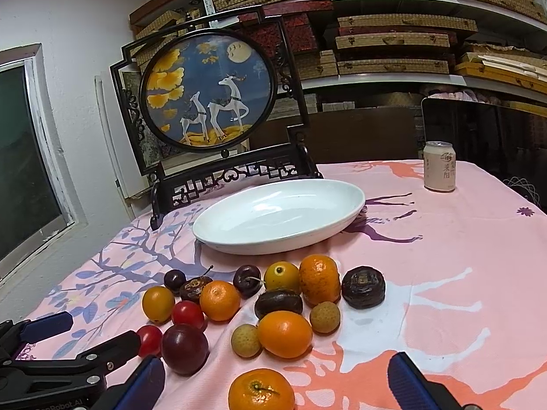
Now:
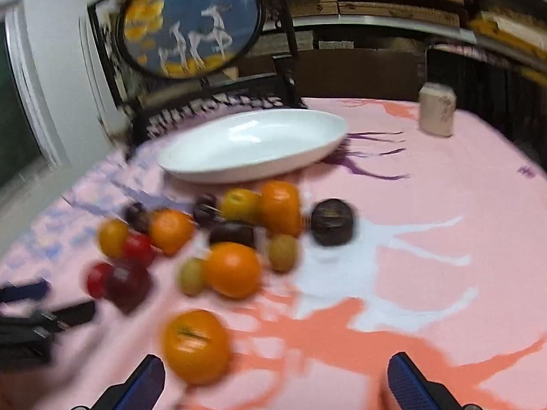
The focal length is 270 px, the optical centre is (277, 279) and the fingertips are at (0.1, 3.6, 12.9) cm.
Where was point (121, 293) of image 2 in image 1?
[179, 356]
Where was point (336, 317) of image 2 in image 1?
[376, 368]
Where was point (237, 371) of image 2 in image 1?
out of view
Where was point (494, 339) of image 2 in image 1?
[507, 367]
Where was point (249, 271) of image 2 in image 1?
[300, 335]
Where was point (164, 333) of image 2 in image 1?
[230, 390]
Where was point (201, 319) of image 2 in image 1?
[268, 376]
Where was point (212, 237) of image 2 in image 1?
[257, 305]
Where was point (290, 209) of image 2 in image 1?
[328, 279]
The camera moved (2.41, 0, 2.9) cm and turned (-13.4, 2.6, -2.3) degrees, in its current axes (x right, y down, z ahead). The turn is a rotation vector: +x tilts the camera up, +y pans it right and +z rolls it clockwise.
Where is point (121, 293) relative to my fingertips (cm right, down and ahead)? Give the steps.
In image 1: (179, 356)
Lens distortion: too large to triangulate
Depth ≈ 16.5 cm
Right of the camera ≈ -10.8 cm
Down from the camera ≈ 1.0 cm
From the fingertips = (right, down, depth) - fingertips = (-10.8, 1.0, 16.5) - (0.1, 3.6, 12.9) = (-10.9, -2.6, 3.6) cm
Is that point where the fingertips would close? no
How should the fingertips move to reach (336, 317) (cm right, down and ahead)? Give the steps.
In image 1: (376, 368)
Lens distortion: too large to triangulate
Depth ≈ 15.6 cm
Right of the camera = (x - centre x) · depth / focal length = (336 - 277) · 15.6 / 270 = 3.4 cm
Down from the camera = (y - centre y) · depth / focal length = (317 - 279) · 15.6 / 270 = 2.2 cm
From the fingertips = (right, down, depth) - fingertips = (3.4, 2.2, 15.6) - (0.1, 3.6, 12.9) = (3.3, -1.4, 2.7) cm
Is that point where the fingertips would close? no
